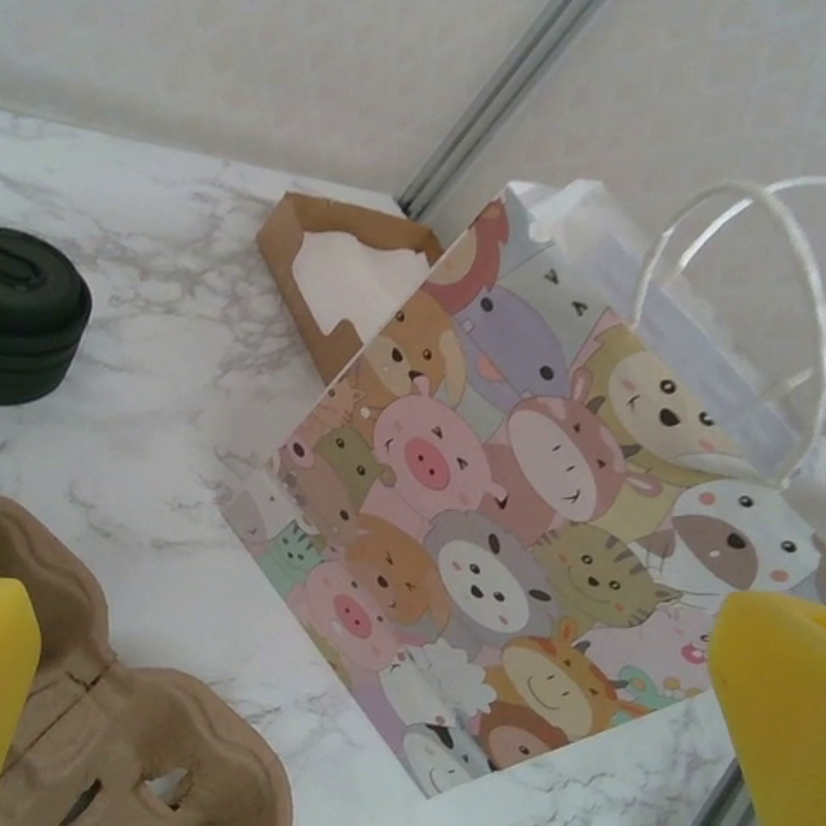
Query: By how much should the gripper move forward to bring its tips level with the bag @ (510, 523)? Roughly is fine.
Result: 16 cm
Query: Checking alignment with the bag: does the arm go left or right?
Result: right
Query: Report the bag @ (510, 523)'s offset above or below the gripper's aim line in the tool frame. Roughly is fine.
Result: down by 11 cm
